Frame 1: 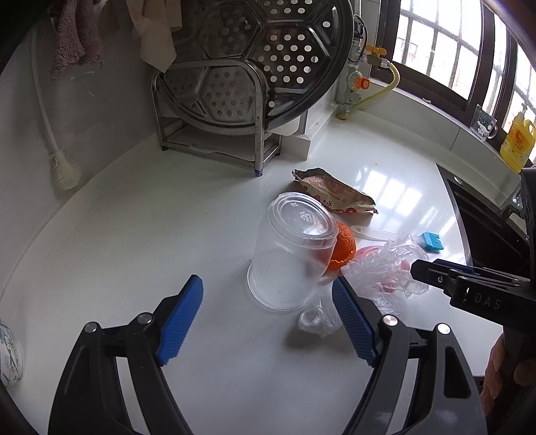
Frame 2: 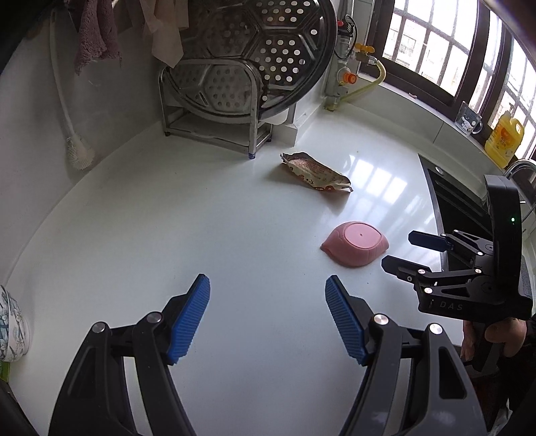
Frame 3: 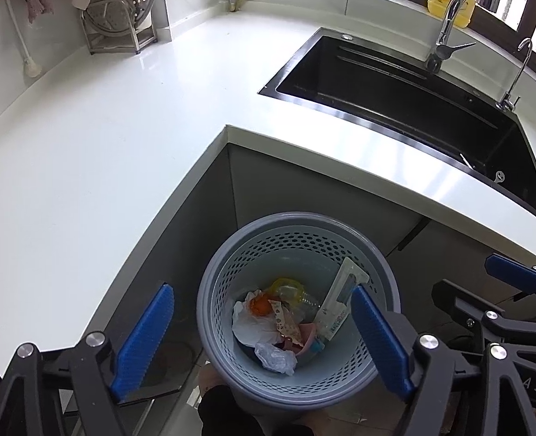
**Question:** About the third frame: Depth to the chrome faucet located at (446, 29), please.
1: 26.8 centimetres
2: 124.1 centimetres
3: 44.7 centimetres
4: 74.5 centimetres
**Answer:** 3

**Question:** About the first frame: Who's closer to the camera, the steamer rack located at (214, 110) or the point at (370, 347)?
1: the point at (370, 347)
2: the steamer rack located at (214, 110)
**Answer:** 1

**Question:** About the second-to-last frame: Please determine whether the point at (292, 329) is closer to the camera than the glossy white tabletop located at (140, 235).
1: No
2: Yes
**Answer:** 2

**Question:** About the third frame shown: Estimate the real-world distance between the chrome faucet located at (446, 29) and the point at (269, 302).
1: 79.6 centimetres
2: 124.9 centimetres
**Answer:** 1

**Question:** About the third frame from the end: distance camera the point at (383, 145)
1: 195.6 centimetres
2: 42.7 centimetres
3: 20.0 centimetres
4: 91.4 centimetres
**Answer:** 2

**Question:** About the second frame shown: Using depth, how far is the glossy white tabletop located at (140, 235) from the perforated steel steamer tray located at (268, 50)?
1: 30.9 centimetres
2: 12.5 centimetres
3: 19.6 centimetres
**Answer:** 1

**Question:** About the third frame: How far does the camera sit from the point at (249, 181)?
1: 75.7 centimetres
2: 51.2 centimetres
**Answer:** 2

